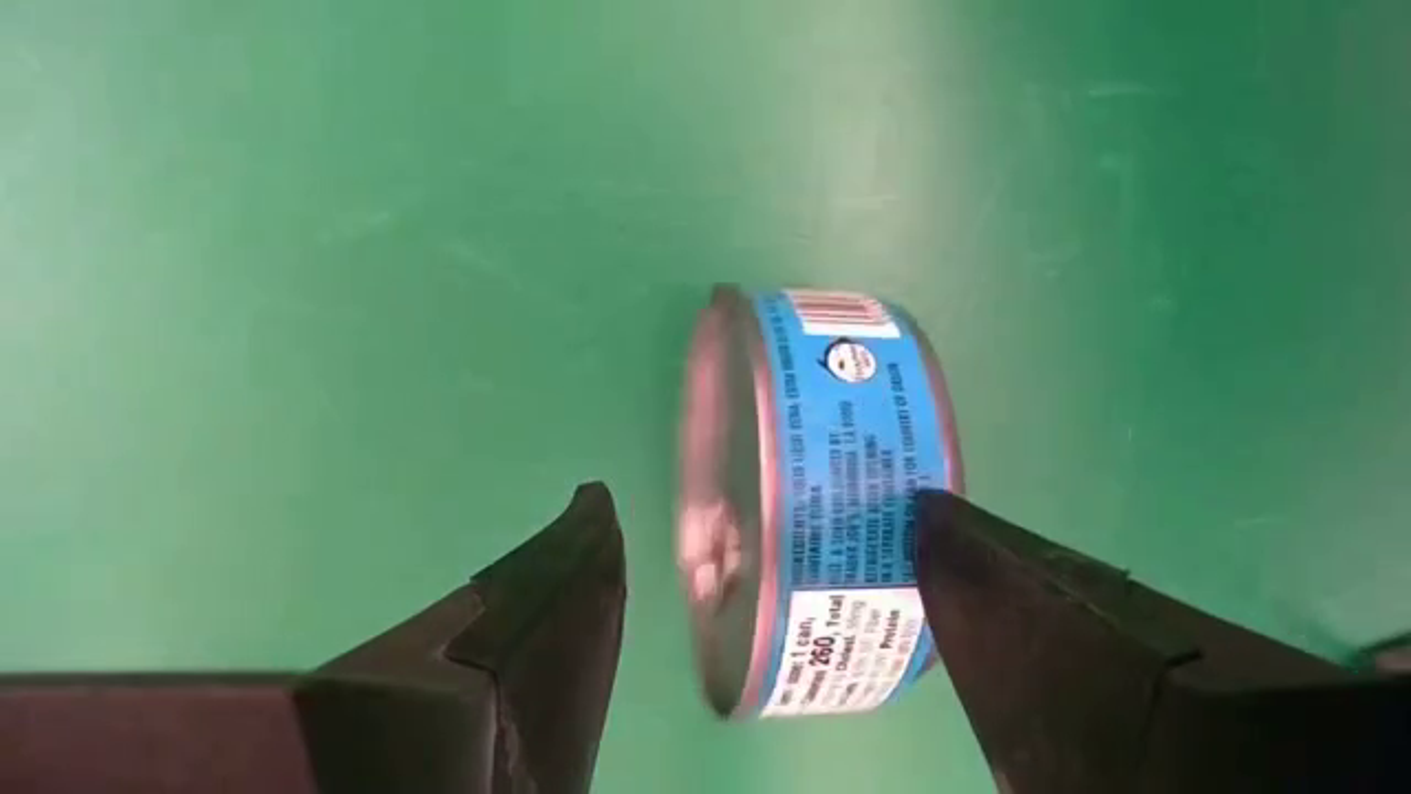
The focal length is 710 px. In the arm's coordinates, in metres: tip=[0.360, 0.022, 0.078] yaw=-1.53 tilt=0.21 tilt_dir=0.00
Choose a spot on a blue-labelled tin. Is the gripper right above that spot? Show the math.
Blue-labelled tin: at (816, 497)
Spot straight below the gripper: (781, 521)
Error right in the picture ≈ 0.004 m
Error up in the picture ≈ 0.007 m
Picture right, in the arm's axes = (cos(yaw), sin(yaw)) = (cos(-1.53), sin(-1.53)) = (0.041, -0.999)
Picture up, in the arm's axes = (-sin(yaw), cos(yaw)) = (0.999, 0.041)
Move = error right · picture right + error up · picture up = 0.004 · (0.041, -0.999) + 0.007 · (0.999, 0.041) = (0.007, -0.004) m
Target = tip + move = (0.360, 0.022) + (0.007, -0.004) = (0.367, 0.018) m
Length of the move = √(0.007² + (-0.004)²) = 0.008 m
Lined up (within 0.02 m)? 0.008 < 0.02, so yes
